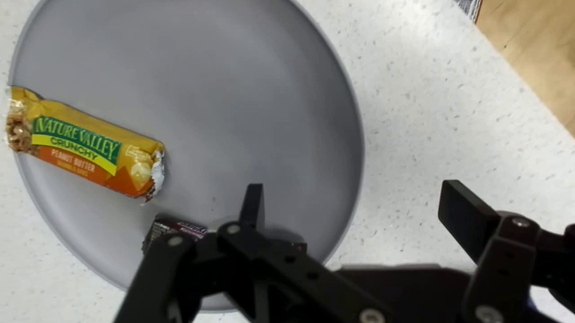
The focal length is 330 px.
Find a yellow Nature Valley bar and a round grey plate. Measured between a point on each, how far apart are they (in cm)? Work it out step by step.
Yellow Nature Valley bar: pixel (83, 144), depth ≈ 22.4 cm
Round grey plate: pixel (201, 89), depth ≈ 22.9 cm
Difference in the image plane ≈ 8.8 cm
Depth difference = 22.9 - 22.4 = 0.5 cm
Distance = sqrt(difference in the image plane^2 + depth difference^2) = sqrt(8.8^2 + 0.5^2) = 8.8 cm
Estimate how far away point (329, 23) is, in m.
0.207
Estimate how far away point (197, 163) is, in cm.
24.4
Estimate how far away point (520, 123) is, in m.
0.204
